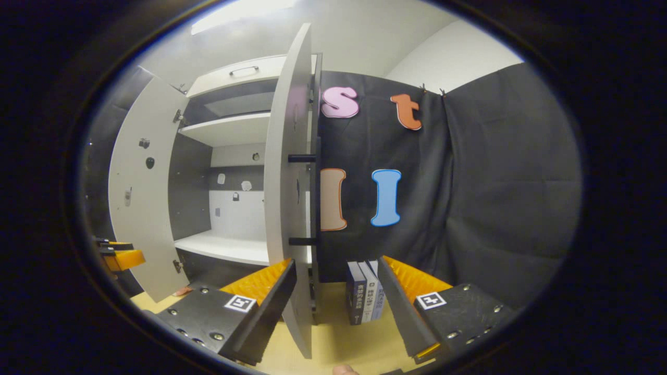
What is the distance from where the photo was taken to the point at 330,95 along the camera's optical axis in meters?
0.712

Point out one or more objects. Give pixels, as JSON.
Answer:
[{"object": "wooden table", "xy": [338, 333]}]

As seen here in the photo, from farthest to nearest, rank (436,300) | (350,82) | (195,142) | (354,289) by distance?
(350,82)
(195,142)
(354,289)
(436,300)

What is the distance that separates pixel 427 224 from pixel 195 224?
3.724ft

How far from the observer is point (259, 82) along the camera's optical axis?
0.403 meters

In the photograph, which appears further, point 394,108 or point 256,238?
point 394,108

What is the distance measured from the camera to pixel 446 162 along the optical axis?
792 millimetres

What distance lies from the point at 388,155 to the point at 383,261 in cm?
73.4

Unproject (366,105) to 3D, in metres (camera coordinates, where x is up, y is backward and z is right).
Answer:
(0.507, -0.758, 0.168)

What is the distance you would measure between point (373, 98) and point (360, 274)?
934mm

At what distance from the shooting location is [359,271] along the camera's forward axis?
1.605 feet

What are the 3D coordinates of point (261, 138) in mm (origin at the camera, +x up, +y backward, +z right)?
(243, -598, -292)

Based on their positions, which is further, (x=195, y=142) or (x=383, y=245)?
(x=383, y=245)

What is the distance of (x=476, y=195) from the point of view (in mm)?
618

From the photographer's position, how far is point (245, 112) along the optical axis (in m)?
0.620

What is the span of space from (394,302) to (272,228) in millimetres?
143

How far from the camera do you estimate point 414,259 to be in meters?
0.796

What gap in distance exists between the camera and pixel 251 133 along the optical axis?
0.533m
